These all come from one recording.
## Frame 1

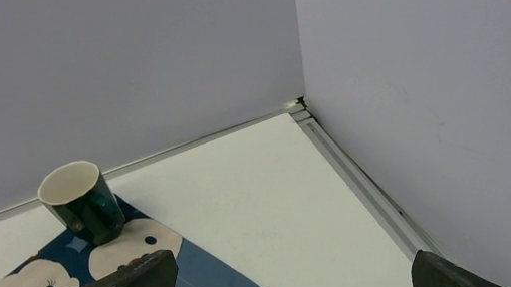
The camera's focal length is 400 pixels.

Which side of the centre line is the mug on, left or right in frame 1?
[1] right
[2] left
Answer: [2] left
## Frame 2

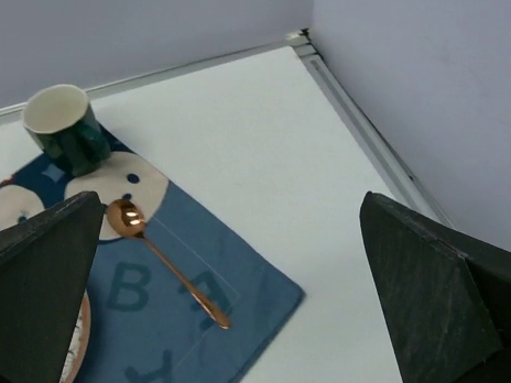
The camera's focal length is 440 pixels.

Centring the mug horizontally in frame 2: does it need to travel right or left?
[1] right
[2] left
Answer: [1] right
